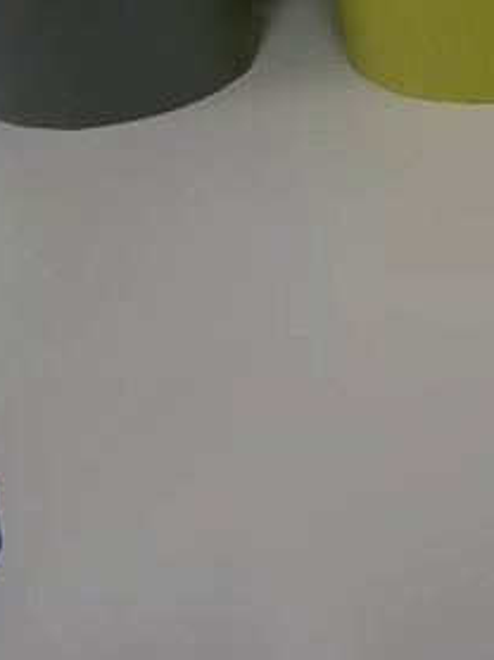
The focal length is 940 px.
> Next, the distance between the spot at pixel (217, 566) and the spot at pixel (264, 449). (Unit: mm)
Around 41 millimetres, point to point.
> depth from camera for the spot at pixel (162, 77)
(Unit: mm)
Roughly 457 millimetres from the viewpoint.
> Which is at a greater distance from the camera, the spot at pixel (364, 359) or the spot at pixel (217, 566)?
That's the spot at pixel (364, 359).
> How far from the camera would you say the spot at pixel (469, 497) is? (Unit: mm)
I'd say 250 millimetres.
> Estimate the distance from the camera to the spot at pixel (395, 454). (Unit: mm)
266 millimetres or so.
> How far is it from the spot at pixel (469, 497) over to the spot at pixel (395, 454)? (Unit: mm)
Close to 26 millimetres.
